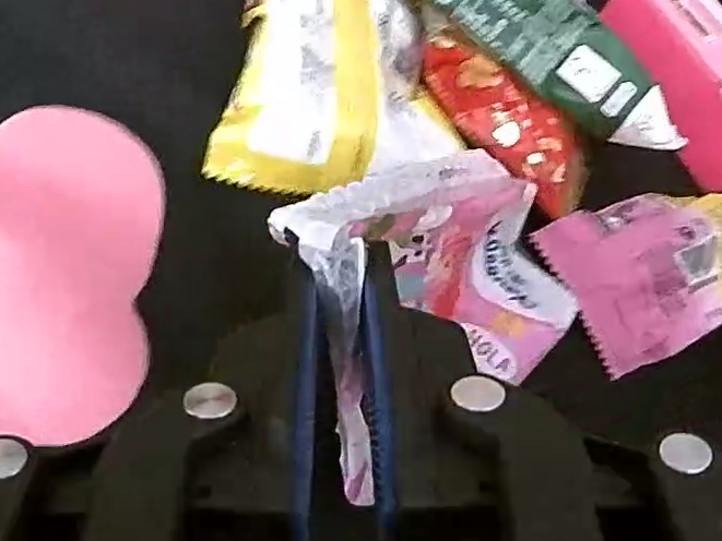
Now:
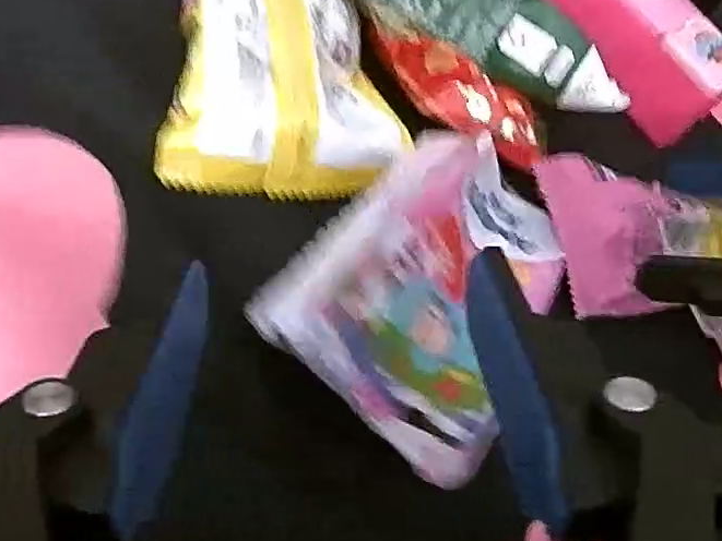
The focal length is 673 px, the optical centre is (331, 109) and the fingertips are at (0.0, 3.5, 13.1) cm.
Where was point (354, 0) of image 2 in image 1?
[420, 12]
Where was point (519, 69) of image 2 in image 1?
[576, 97]
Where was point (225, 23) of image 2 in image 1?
[289, 22]
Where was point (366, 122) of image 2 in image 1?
[423, 137]
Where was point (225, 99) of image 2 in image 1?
[283, 99]
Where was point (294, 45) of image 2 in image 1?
[358, 51]
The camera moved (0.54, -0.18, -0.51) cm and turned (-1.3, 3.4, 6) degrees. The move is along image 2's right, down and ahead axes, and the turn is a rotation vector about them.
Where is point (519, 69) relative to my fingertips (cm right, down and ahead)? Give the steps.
Match in image 1: (576, 97)
Lens distortion: too large to triangulate
Estimated depth ≈ 23.5 cm
Right of the camera ≈ 6.8 cm
Down from the camera ≈ -1.5 cm
From the fingertips = (right, down, depth) - fingertips = (6.8, -1.5, 23.5) - (0.0, 3.5, 13.1) = (6.8, -5.0, 10.4) cm
Would the fingertips close on that exact spot? no
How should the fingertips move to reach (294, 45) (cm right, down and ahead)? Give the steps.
Match in image 1: (358, 51)
Lens distortion: small
Without the rotation = (358, 51) rotated by (1.3, -3.4, -6) degrees = (311, 35)
Disparity in x = 311 - 294 = 17 px
Pixels from centre = 311 - 331 = -20 px
Depth = (focal length * move right - pixels from centre * move ahead) / disparity = (673 * 0.54 - (-20) * (-0.51)) / 17 = (363.42 - 10.2) / 17 = 353.22 / 17 = 20.8 cm
Right of the camera = (x - centre x) * depth / focal length = (294 - 331) * 20.8 / 673 = -1.1 cm
Down from the camera = (y - centre y) * depth / focal length = (45 - 109) * 20.8 / 673 = -2.0 cm
From the fingertips = (right, down, depth) - fingertips = (-1.1, -2.0, 20.8) - (0.0, 3.5, 13.1) = (-1.1, -5.5, 7.7) cm
Would the fingertips close on that exact spot? no
